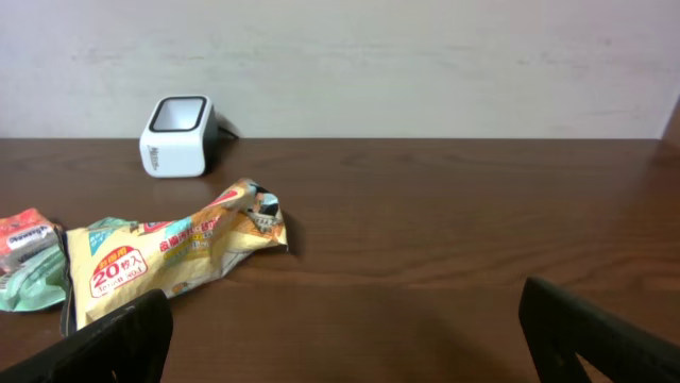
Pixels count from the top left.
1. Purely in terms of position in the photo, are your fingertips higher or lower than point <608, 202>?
Lower
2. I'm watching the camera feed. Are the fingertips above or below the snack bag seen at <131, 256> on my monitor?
Below
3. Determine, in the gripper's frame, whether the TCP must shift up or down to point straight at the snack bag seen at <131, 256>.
Down
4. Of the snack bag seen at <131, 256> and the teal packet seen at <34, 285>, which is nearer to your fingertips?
The snack bag
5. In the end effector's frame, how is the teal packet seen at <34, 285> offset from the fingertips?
Left by 25.8 cm, down by 12.3 cm, forward by 15.6 cm
